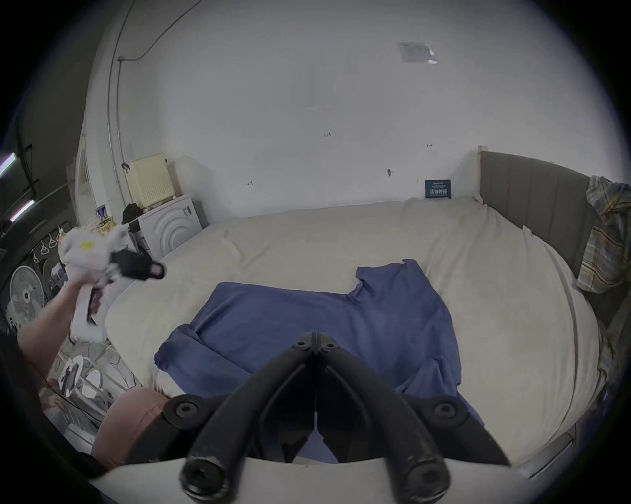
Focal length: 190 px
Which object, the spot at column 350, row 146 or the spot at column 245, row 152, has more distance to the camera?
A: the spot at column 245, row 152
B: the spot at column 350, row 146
A
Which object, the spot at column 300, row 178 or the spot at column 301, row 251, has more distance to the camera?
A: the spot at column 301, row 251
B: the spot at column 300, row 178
B
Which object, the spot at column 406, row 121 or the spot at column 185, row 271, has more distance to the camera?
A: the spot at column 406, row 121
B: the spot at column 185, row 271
A
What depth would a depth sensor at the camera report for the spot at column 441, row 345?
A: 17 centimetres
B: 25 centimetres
B
